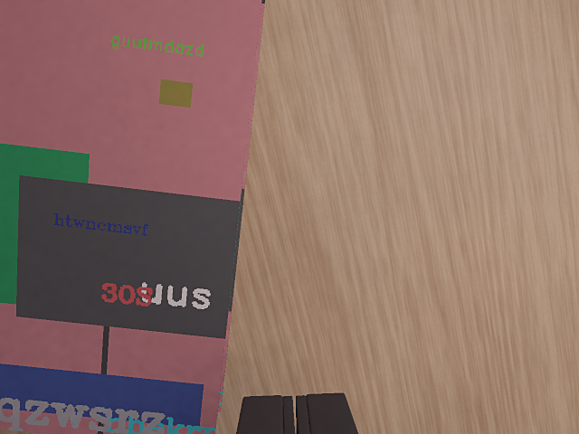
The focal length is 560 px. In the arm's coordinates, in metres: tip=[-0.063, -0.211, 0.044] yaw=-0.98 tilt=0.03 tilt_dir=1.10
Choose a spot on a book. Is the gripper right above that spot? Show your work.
Book: pixel (121, 209)
Going straight down, the gripper lands at: (290, 333)
Offset right in the image ≈ -0.043 m
Offset up in the image ≈ 0.045 m
Image right, in the arm's axes = (cos(yaw), sin(yaw)) = (cos(-0.98), sin(-0.98)) = (0.557, -0.830)
Image up, in the arm's axes = (-sin(yaw), cos(yaw)) = (0.830, 0.557)
Move = offset right × image right + offset up × image up = -0.043 × (0.557, -0.830) + 0.045 × (0.830, 0.557) = (0.013, 0.061) m
New position = tip + move = (-0.063, -0.211) + (0.013, 0.061) = (-0.050, -0.150) m
Length of the move = √(0.013² + 0.061²) = 0.062 m
Lined up (within 0.02 m)? 0.062 ≥ 0.02, so no
